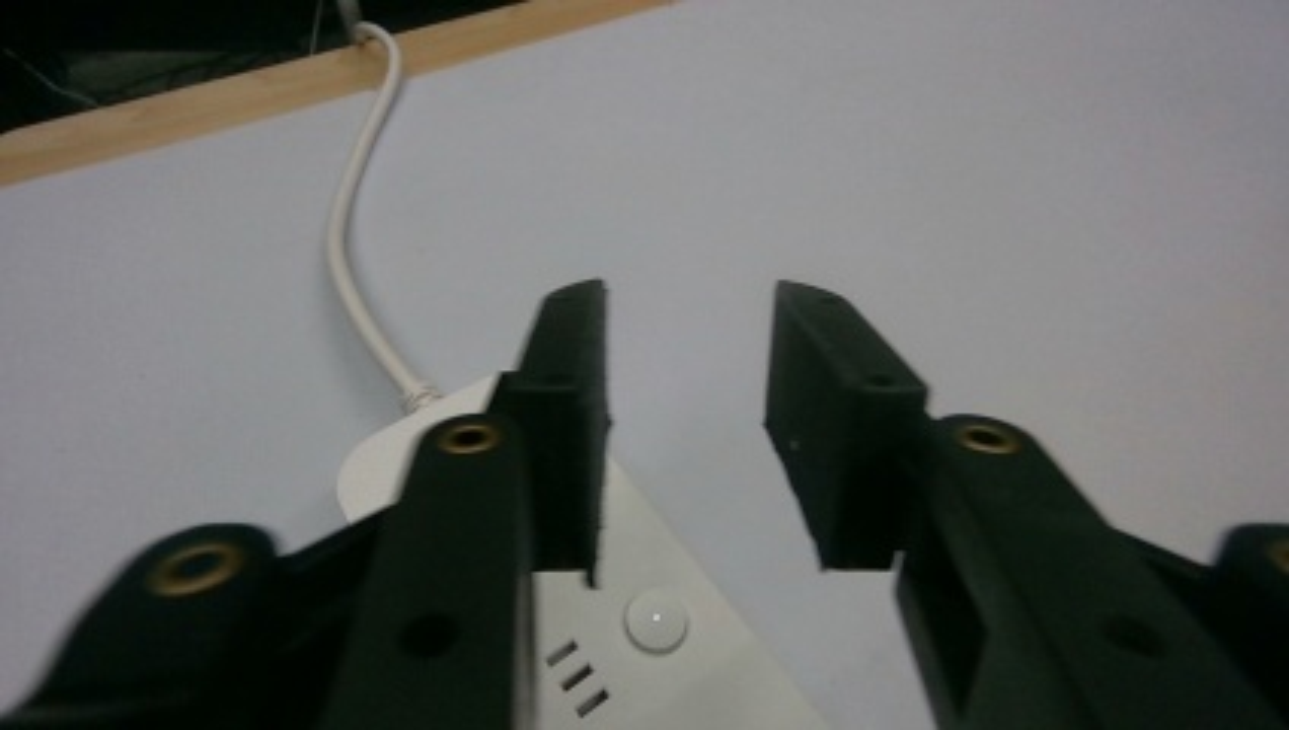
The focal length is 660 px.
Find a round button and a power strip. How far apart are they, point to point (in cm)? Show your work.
Round button: pixel (655, 609), depth ≈ 15.8 cm
Power strip: pixel (655, 661), depth ≈ 15.1 cm
Gap in the image plane ≈ 0.9 cm
Depth gap = 15.8 - 15.1 = 0.7 cm
Total distance = √(gap in the image plane² + depth gap²) = √(0.9² + 0.7²) = 1.1 cm
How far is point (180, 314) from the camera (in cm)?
25.6
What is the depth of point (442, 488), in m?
0.07
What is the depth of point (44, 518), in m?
0.20
